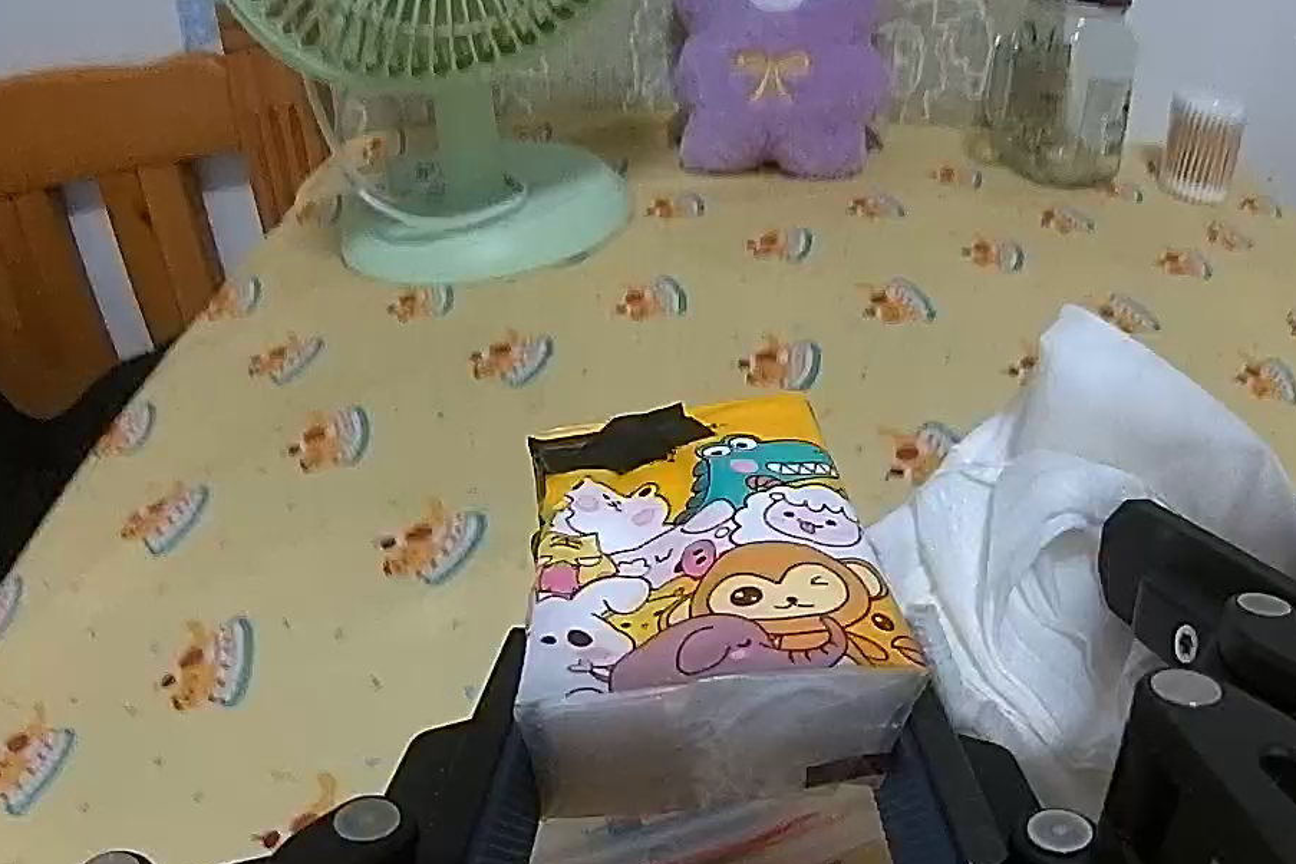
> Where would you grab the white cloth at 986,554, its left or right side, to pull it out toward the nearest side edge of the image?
right
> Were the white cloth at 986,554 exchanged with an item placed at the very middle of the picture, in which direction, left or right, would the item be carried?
right
